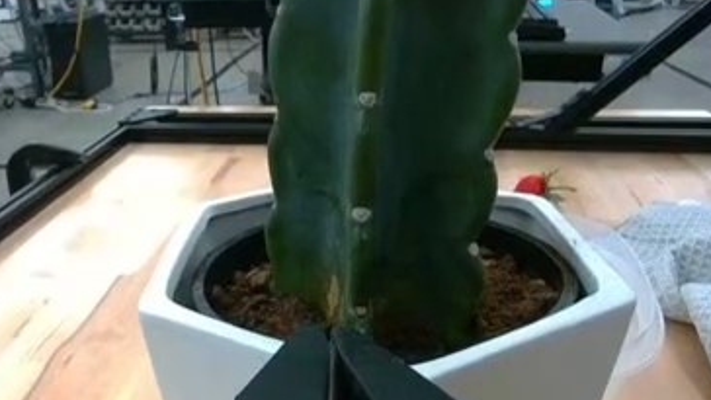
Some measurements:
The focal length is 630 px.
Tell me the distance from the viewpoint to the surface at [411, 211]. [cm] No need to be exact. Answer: approximately 17 cm
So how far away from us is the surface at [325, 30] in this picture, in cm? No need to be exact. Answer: approximately 17 cm
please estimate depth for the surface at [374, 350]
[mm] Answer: approximately 94 mm
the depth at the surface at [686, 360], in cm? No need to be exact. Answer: approximately 39 cm
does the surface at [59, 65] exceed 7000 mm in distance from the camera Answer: no
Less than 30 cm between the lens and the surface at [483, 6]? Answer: yes
